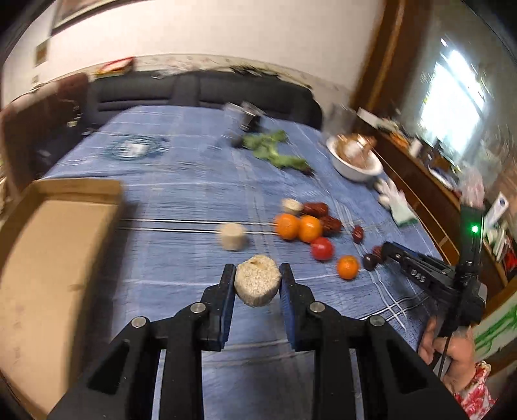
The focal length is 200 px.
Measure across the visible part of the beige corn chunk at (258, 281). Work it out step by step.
Actual size ≈ 2.7 cm
Edge pixels: (246, 260), (269, 302)
Apparent size = √((269 − 246)² + (302 − 260)²) = 48 px
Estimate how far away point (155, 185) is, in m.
0.276
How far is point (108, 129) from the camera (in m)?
0.385
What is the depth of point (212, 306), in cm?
8.0
